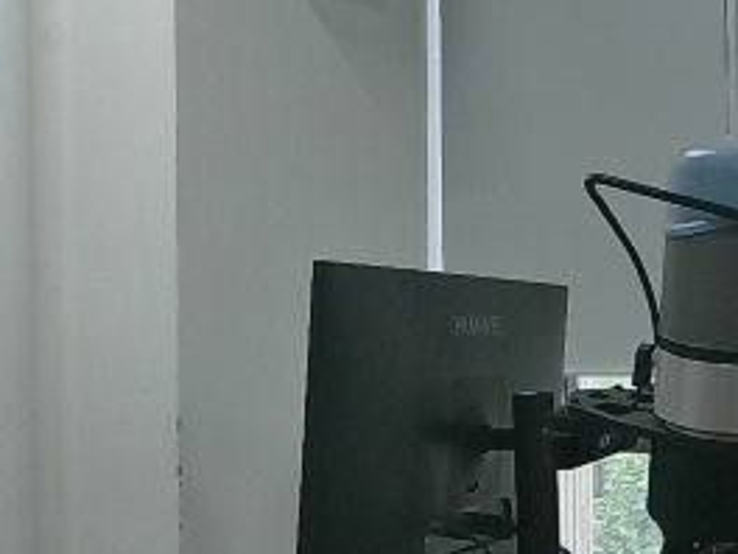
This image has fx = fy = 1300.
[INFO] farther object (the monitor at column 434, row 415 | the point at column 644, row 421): The monitor at column 434, row 415.
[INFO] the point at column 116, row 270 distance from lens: 2.50m.
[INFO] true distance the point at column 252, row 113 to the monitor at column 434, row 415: 1.49m.
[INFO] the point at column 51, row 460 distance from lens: 2.60m.
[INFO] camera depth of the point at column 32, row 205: 2.63m.
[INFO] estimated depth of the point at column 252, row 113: 2.58m.
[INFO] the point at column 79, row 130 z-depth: 2.56m.
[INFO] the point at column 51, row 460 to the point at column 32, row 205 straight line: 0.51m.
